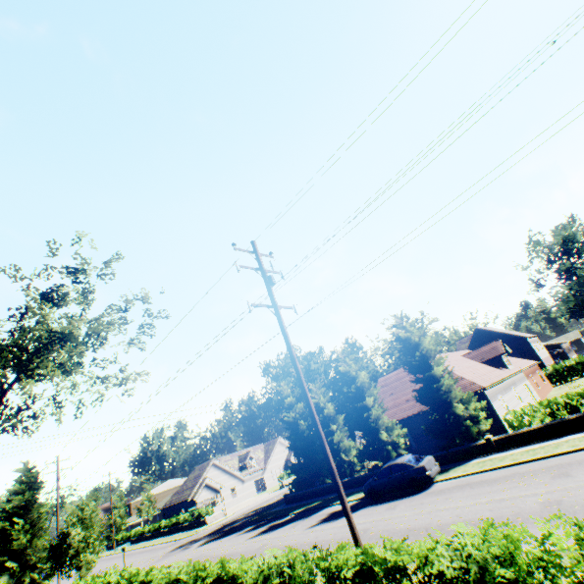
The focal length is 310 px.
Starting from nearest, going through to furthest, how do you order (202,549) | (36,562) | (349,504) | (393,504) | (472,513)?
1. (472,513)
2. (393,504)
3. (349,504)
4. (202,549)
5. (36,562)

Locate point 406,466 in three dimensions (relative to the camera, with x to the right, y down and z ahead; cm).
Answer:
(667, 1019, 1807)

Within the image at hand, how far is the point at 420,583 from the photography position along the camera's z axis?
5.73m

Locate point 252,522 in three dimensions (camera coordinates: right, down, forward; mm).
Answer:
(-3461, 20731, 28217)

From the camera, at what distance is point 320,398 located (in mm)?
29529

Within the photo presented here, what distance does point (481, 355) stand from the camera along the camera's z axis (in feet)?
109

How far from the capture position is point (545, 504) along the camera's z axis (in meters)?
9.97

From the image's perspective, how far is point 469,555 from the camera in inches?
212

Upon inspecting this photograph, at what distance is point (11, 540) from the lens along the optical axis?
29239 mm

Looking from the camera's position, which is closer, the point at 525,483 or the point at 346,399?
the point at 525,483

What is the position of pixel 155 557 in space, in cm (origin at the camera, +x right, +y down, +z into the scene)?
(-1312, 2572, 3071)

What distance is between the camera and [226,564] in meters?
10.2

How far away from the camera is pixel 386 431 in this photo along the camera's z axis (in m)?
24.8

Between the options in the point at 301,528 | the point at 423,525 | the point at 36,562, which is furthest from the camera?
the point at 36,562

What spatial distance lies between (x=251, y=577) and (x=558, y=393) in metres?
38.3

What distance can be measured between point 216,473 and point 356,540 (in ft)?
171

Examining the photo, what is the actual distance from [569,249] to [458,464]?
68927 mm

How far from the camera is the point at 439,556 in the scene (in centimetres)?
548

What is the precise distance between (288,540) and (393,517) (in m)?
6.96

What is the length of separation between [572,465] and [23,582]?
41.9 meters

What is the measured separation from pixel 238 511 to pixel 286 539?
26.2 m

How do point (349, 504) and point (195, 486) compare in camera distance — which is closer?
point (349, 504)

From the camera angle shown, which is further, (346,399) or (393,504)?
(346,399)
